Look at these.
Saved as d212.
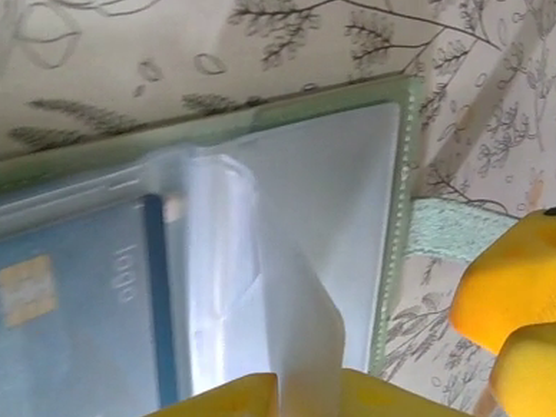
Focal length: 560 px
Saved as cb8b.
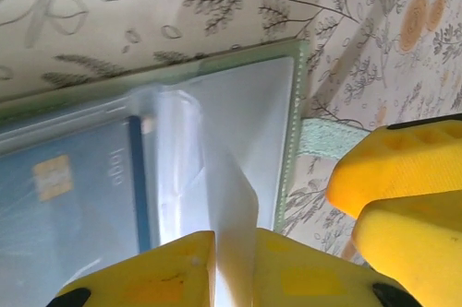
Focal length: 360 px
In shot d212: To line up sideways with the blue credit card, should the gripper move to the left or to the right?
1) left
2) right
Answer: 1)
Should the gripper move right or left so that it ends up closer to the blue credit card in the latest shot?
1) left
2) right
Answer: 1)
